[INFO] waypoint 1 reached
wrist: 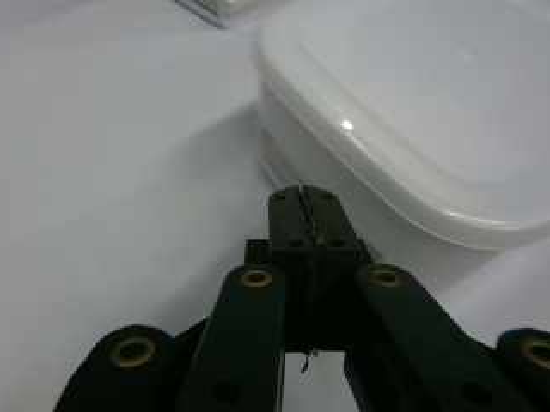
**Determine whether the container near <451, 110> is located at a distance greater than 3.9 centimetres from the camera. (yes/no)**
yes

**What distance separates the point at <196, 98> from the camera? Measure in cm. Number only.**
19.5

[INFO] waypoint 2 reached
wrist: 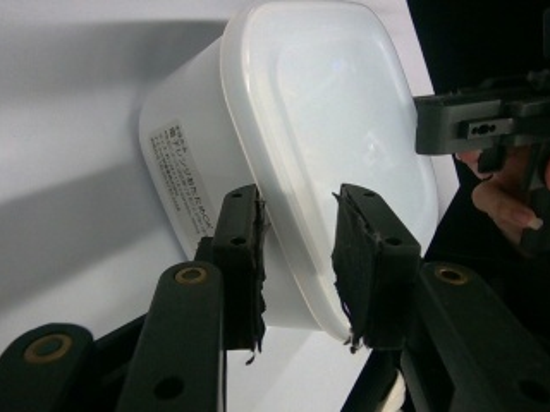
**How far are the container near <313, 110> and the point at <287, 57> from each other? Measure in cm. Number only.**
1.5

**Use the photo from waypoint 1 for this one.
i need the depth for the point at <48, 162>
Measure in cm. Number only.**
16.5

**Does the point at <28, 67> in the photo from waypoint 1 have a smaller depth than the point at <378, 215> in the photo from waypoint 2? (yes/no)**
no

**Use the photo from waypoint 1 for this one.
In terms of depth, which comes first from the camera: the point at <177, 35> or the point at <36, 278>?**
point at <36, 278>

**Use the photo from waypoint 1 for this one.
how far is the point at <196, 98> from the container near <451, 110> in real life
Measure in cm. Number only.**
13.5

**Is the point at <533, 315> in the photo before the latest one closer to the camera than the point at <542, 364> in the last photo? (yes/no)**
no

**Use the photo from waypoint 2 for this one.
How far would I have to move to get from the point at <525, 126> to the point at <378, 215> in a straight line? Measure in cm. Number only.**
14.2

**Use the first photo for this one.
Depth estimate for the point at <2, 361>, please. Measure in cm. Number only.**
11.8

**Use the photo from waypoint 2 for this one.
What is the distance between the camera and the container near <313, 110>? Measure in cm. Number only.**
10.2

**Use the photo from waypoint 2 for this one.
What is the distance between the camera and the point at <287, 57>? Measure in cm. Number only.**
9.6

